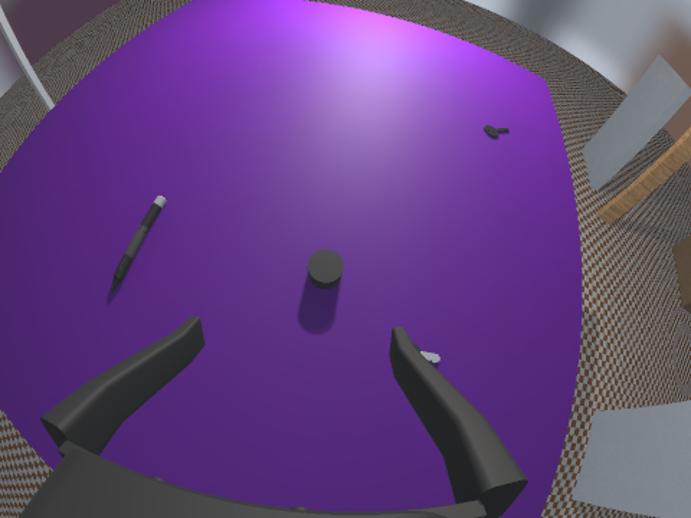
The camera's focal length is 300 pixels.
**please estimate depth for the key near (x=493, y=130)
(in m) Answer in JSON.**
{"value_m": 0.386}

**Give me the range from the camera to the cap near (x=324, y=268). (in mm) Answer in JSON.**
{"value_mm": 255}

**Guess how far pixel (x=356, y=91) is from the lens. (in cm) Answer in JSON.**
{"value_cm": 38.8}

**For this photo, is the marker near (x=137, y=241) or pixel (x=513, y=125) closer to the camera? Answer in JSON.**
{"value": "marker near (x=137, y=241)"}

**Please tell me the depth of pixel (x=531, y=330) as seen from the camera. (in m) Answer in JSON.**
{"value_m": 0.271}

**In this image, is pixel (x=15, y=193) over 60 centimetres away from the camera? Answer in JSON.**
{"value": false}

